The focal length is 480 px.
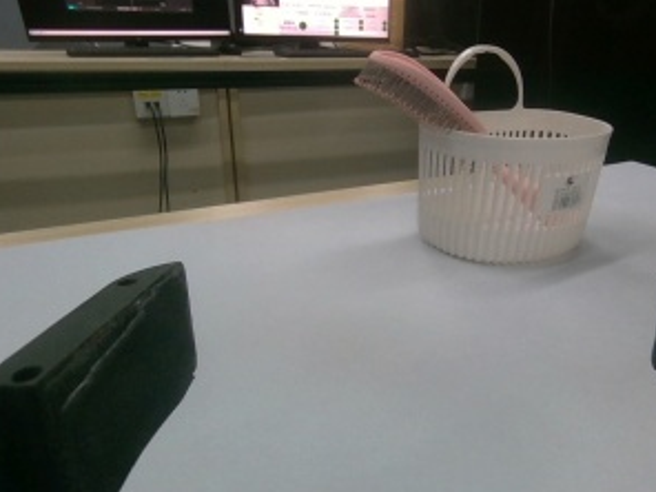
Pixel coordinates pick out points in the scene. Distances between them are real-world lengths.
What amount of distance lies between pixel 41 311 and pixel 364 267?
0.21 metres

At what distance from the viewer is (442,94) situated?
0.33m

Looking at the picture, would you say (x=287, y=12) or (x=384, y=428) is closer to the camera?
(x=384, y=428)

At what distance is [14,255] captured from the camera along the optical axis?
15.19 inches

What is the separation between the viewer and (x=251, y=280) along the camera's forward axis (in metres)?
0.35

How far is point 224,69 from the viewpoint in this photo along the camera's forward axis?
1.41m

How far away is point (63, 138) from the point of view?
1.35 meters

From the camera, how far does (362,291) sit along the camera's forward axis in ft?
1.08

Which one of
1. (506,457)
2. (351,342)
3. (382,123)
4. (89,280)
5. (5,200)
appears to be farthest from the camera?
(382,123)

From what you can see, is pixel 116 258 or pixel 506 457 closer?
pixel 506 457

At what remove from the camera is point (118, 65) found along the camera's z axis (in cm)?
130.0

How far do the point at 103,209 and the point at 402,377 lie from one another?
1401mm

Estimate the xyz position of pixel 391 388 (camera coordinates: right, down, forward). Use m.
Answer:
(0.032, 0.072, 0.239)

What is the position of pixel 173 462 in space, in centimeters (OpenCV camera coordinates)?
(-6.3, 8.9, 20.3)

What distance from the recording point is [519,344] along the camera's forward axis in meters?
0.27

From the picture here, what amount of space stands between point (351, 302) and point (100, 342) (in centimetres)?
25.3

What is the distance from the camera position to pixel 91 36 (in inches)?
63.36

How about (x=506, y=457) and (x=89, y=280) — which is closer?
(x=506, y=457)

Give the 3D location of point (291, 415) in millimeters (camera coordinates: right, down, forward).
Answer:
(-16, 79, 224)

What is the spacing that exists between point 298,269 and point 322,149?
135.2cm

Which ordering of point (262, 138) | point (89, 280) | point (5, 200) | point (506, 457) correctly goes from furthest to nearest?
1. point (262, 138)
2. point (5, 200)
3. point (89, 280)
4. point (506, 457)

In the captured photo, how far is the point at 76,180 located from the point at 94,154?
0.09 m

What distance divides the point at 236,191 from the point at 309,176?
257mm
